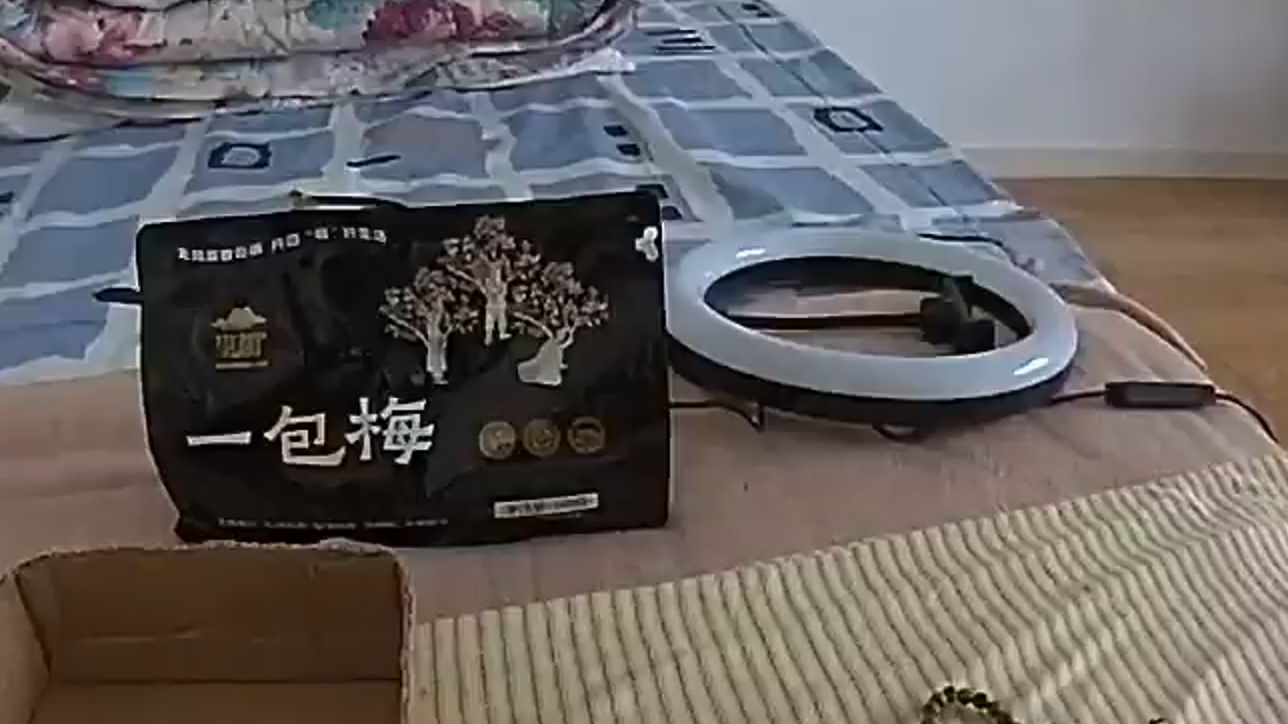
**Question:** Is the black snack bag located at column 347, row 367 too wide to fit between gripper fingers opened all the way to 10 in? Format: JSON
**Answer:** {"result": false}

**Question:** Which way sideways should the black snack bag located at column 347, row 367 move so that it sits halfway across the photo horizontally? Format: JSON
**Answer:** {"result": "right"}

